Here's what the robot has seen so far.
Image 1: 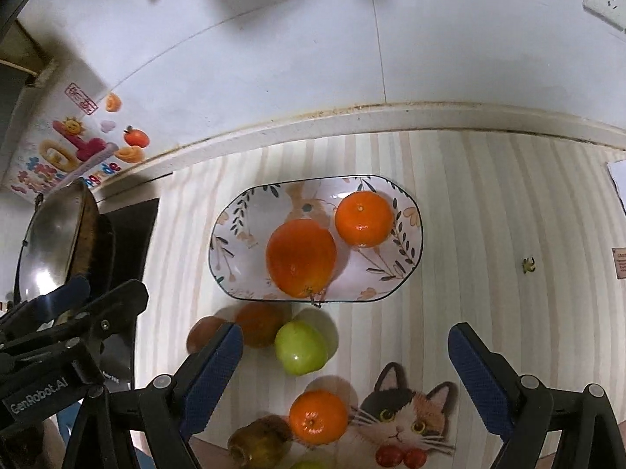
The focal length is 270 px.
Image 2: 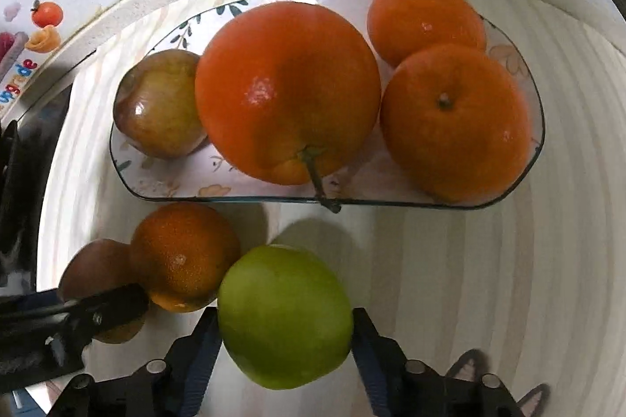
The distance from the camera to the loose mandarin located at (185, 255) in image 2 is 10.7cm.
